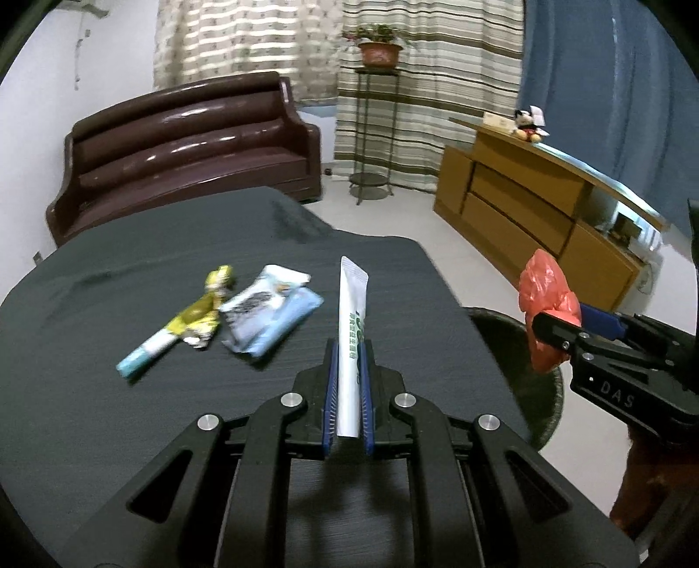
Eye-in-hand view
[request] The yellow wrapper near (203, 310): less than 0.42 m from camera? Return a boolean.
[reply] True
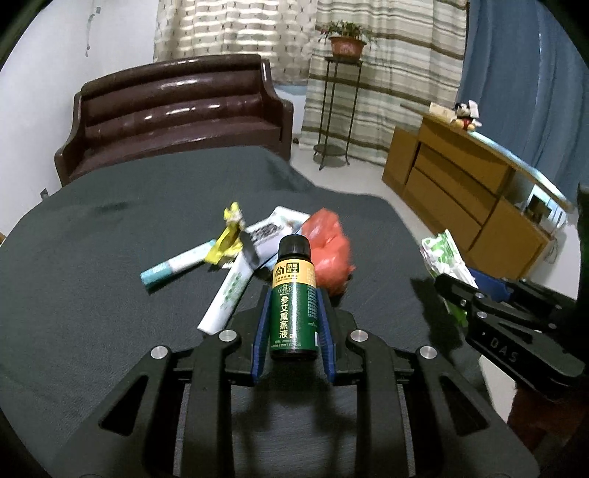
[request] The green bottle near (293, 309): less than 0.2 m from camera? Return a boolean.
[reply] True
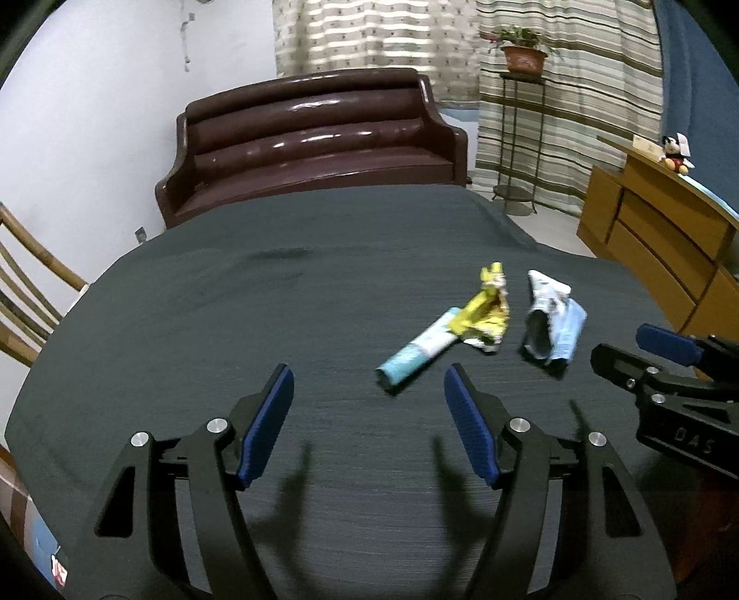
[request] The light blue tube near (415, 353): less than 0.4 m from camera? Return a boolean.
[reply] True
